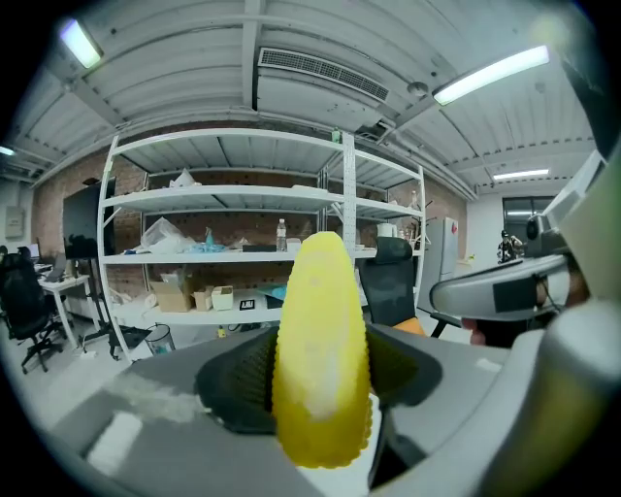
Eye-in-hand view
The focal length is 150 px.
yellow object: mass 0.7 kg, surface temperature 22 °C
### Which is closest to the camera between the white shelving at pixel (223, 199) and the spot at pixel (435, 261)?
the white shelving at pixel (223, 199)

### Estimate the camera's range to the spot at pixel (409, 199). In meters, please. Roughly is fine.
2.1 meters

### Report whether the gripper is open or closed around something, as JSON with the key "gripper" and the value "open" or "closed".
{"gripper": "closed"}

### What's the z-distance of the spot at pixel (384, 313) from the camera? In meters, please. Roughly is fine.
0.8 meters

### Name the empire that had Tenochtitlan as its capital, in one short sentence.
Tenochtitlan was the capital of the Aztec Empire.

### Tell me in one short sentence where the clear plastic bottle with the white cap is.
The bottle is standing on a shelf of the white rack.

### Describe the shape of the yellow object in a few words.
Long and rounded, with bumpy edges

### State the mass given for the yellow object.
0.7 kg

